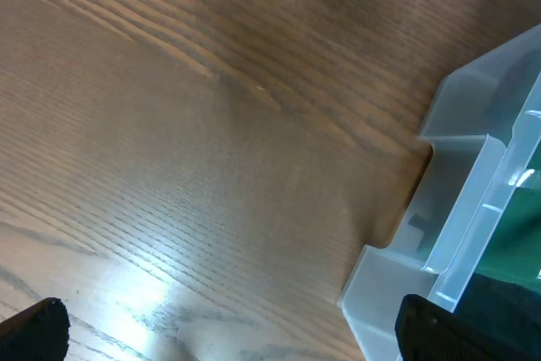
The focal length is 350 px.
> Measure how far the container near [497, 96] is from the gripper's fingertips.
approx. 26.0 centimetres
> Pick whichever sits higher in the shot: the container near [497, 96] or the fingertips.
the container near [497, 96]
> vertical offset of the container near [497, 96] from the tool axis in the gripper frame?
2.7 centimetres up
